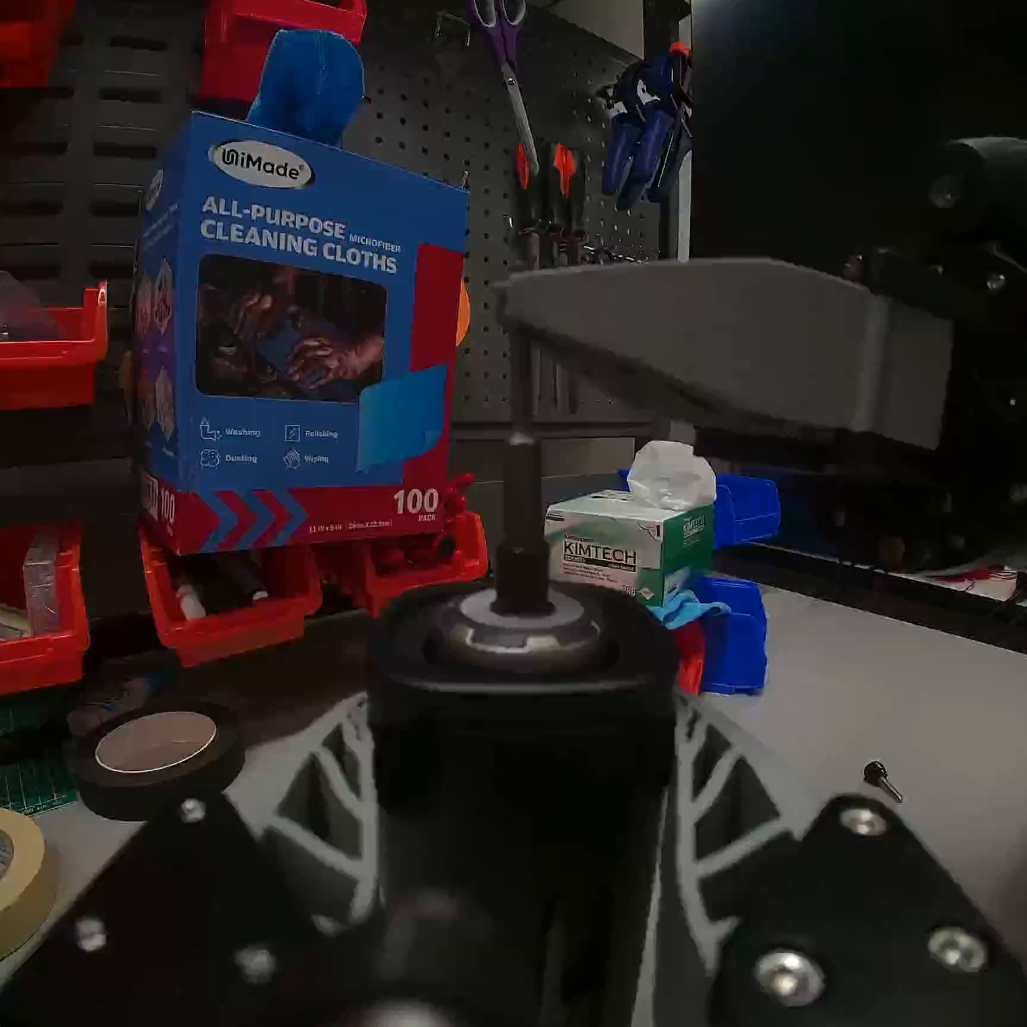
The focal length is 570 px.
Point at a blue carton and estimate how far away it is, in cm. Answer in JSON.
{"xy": [297, 265], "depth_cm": 30.7}
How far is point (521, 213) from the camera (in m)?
0.623
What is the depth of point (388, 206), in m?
0.334
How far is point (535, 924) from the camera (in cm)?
9.7
